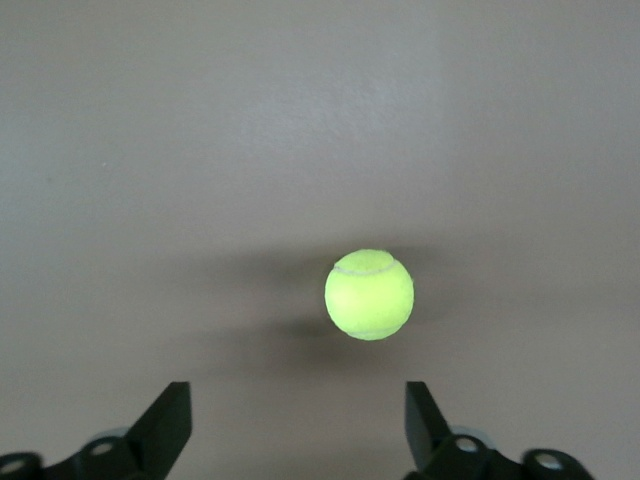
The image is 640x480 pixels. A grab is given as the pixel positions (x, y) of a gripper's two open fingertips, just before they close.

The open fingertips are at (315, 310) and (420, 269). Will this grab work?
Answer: Yes

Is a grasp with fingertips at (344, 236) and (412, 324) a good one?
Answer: Yes

